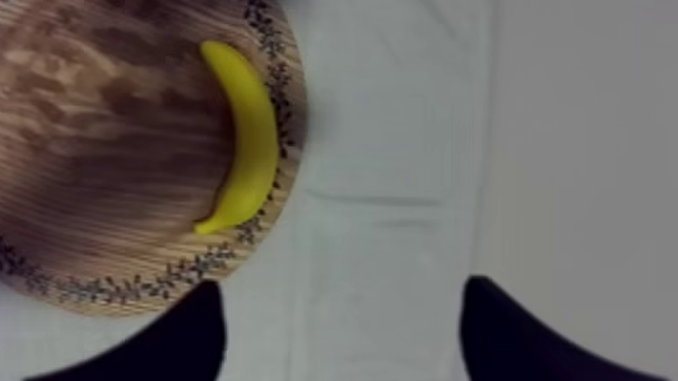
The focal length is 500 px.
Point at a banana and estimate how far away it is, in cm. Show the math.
Location: (244, 194)
Endpoints: (235, 224), (241, 55)
Span in pixels = sqrt((241 - 235)^2 + (224 - 55)^2) = 169 px
Real span ≈ 12.7 cm
Distance from the camera = focal length * real span / span in pixels = 500 * 12.7 / 169 = 37.6 cm
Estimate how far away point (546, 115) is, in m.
0.464
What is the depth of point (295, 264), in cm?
42.2
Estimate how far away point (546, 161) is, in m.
0.465
